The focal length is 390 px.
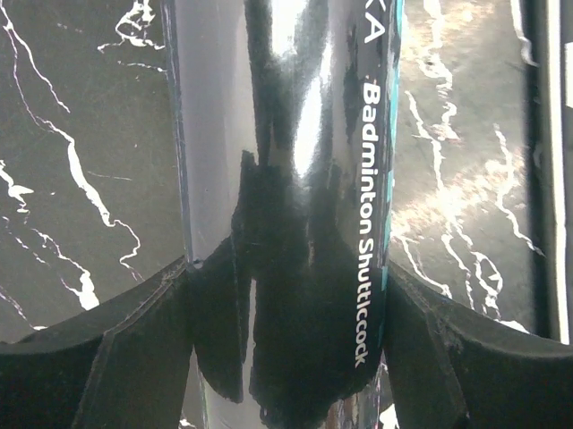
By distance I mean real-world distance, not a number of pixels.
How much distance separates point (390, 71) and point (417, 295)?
0.059 m

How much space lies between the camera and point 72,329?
7.9 centimetres

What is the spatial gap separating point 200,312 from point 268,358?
0.079ft

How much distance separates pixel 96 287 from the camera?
0.226m

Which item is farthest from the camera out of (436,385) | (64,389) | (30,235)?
(30,235)

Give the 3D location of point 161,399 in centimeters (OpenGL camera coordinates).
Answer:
(-3.4, -5.0, -10.4)

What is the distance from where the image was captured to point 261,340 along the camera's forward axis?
0.104 meters

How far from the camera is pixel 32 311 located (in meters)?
0.231

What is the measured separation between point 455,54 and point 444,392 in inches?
6.55

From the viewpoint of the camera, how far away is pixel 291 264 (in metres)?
0.098

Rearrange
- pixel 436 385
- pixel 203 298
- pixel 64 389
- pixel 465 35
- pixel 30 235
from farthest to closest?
pixel 30 235
pixel 465 35
pixel 203 298
pixel 436 385
pixel 64 389

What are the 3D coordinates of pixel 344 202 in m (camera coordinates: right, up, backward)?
(0.014, 0.003, -0.097)

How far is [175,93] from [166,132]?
11.0 cm

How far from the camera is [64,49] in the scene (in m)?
0.197

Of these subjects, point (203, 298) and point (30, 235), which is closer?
point (203, 298)

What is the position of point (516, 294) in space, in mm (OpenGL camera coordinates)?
(129, -45, -214)

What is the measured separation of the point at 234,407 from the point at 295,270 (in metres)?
0.047

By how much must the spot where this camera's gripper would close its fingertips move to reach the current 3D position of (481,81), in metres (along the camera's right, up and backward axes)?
(0.096, 0.085, -0.042)

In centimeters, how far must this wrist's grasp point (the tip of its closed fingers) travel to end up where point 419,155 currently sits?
9.9

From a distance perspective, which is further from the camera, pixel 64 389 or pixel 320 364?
pixel 320 364

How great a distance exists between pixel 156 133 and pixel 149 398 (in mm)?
144

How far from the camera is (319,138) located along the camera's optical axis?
92mm

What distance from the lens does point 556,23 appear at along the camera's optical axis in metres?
0.174

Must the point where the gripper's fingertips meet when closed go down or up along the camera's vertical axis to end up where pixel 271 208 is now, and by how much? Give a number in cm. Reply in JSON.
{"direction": "up", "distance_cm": 2.1}

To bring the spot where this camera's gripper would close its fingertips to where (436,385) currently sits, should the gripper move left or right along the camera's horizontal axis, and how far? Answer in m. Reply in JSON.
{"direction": "right", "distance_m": 0.033}

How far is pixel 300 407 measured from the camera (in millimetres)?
107

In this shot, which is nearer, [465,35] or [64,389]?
[64,389]
